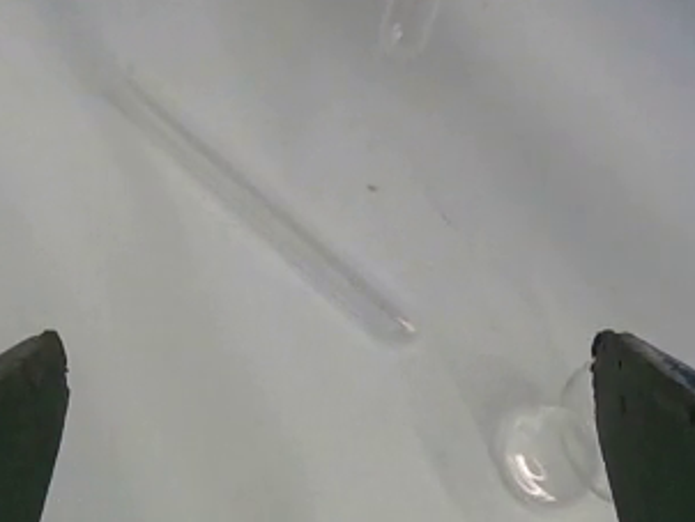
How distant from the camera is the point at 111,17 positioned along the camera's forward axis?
425mm

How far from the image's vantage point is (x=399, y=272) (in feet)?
1.360

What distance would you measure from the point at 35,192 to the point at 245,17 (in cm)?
13.6

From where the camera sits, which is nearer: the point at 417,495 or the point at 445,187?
the point at 417,495

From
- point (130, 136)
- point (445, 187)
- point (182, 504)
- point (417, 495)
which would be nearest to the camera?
point (182, 504)

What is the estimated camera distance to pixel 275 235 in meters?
0.406

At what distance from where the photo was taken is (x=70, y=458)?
0.353 meters

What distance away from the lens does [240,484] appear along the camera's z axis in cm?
36.6

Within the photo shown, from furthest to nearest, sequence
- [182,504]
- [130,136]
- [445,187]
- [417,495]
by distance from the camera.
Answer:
[445,187] → [130,136] → [417,495] → [182,504]

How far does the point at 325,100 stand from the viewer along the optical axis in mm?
437

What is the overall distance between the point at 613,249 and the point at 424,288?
102 millimetres

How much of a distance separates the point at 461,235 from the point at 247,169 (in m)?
0.106

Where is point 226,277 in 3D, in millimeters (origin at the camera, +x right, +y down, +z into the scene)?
(-53, 7, 394)

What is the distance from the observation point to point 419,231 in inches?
16.68

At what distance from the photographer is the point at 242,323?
0.389 metres

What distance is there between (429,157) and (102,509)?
219mm

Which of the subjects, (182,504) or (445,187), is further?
(445,187)

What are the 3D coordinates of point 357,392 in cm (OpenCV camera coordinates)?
(0.4, 5.7, 39.0)

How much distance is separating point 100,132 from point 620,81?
27.3 cm

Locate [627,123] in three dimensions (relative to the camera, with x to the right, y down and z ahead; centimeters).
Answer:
(14.7, -7.3, 47.5)

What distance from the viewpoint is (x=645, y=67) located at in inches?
19.29

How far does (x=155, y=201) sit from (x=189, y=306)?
0.051 metres

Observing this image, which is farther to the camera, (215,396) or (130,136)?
(130,136)
